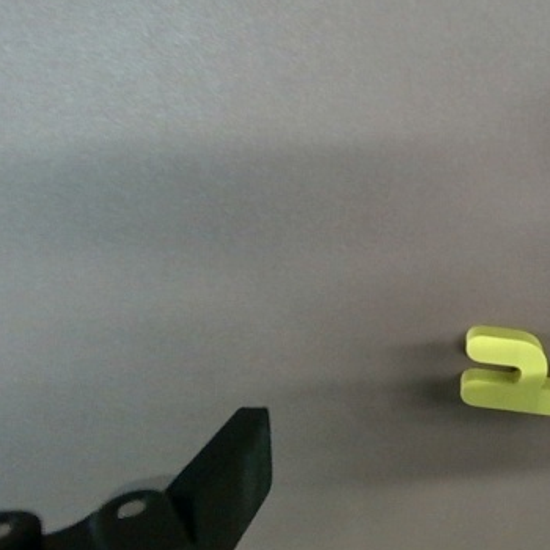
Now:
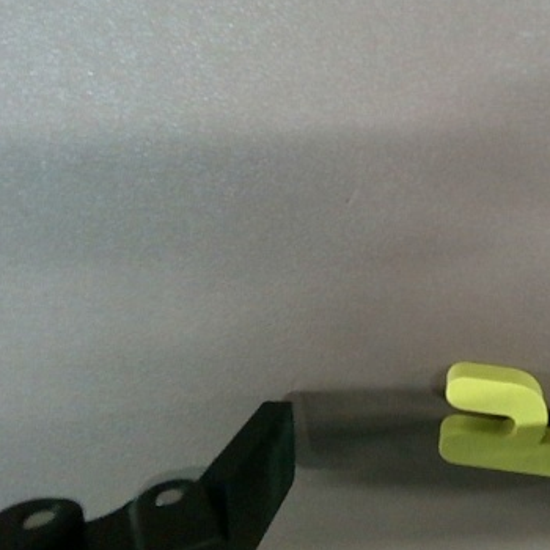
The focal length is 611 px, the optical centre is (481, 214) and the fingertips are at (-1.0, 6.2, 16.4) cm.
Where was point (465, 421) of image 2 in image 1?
[481, 373]
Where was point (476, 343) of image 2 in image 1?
[489, 309]
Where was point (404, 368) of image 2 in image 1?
[432, 328]
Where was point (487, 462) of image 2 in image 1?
[500, 405]
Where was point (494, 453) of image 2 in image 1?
[505, 397]
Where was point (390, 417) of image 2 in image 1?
[420, 368]
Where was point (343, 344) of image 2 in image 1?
[381, 310]
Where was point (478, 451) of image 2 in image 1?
[492, 396]
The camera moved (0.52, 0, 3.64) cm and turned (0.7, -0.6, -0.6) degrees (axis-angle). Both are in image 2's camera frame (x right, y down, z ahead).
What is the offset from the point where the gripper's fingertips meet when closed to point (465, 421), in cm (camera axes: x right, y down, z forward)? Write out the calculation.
Same point in image 1: (481, 373)
Lens distortion: small
With the camera's turn undone = (481, 373) rotated by (-0.7, 0.6, 0.6) degrees = (486, 381)
Shift in y = 381 - 421 = -40 px
Pixels from centre = 381 - 214 = 167 px
Depth = (focal length * move down - pixels from centre * move ahead) / shift = (611 * 0 - 167 * 3.64) / (-40) = (0 - 607.88) / (-40) = -607.88 / (-40) = 15.2 cm
Right of the camera = (x - centre x) * depth / focal length = (465 - 481) * 15.2 / 611 = -0.4 cm
Down from the camera = (y - centre y) * depth / focal length = (421 - 214) * 15.2 / 611 = 5.1 cm
Offset = (right, down, depth) - fingertips = (-0.4, 5.1, 15.2) - (-1.0, 6.2, 16.4) = (0.6, -1.1, -1.2) cm
Between the fingers? maybe
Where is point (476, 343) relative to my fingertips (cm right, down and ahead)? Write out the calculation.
Same point in image 1: (489, 309)
Lens distortion: small
With the camera's turn undone = (489, 309) rotated by (-0.7, 0.6, 0.6) degrees = (494, 317)
Shift in y = 317 - 343 = -26 px
Pixels from centre = 317 - 214 = 103 px
Depth = (focal length * move down - pixels from centre * move ahead) / shift = (611 * 0 - 103 * 3.64) / (-26) = (0 - 374.92) / (-26) = -374.92 / (-26) = 14.4 cm
Right of the camera = (x - centre x) * depth / focal length = (476 - 481) * 14.4 / 611 = -0.1 cm
Down from the camera = (y - centre y) * depth / focal length = (343 - 214) * 14.4 / 611 = 3.0 cm
Offset = (right, down, depth) - fingertips = (-0.1, 3.0, 14.4) - (-1.0, 6.2, 16.4) = (0.9, -3.2, -2.0) cm
Between the fingers? no
